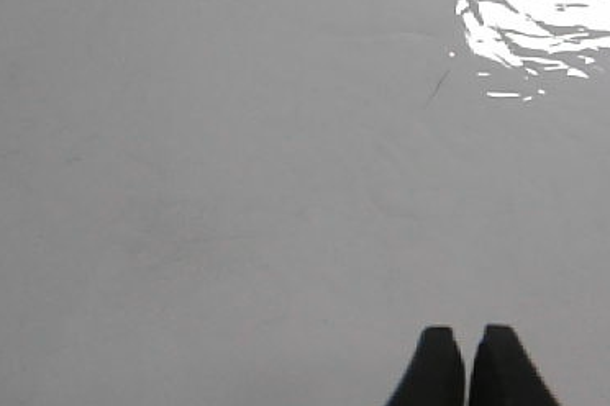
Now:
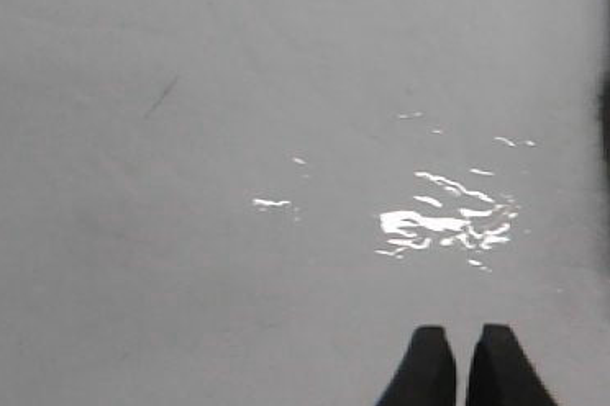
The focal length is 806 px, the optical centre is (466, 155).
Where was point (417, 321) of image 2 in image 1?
out of view
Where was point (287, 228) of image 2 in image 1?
[569, 208]
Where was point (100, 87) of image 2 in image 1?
[384, 91]
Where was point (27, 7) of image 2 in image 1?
[320, 32]
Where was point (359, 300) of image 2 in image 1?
out of view
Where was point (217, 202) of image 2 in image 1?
[496, 187]
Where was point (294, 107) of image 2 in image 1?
[559, 92]
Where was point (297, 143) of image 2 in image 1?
[567, 125]
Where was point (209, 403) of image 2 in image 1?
hidden
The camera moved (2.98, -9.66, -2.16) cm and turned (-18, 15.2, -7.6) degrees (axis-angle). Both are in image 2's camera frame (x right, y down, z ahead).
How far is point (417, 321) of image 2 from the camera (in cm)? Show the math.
In image 1: out of view, so can't triangulate
Depth by eye ~ 30.9 cm
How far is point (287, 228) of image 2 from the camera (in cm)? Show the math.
In image 1: (569, 208)
Lens distortion: small
Without the rotation = (569, 208) rotated by (18, -15.2, 7.6) degrees = (362, -51)
Disparity in y = -51 - 228 = -279 px
Pixels from centre = -51 - 155 = -206 px
Depth = (focal length * move down - pixels from centre * move ahead) / disparity = (806 * (-9.66) - (-206) * (-2.16)) / (-279) = (-7785.96 - 444.96) / (-279) = -8230.92 / (-279) = 29.5 cm
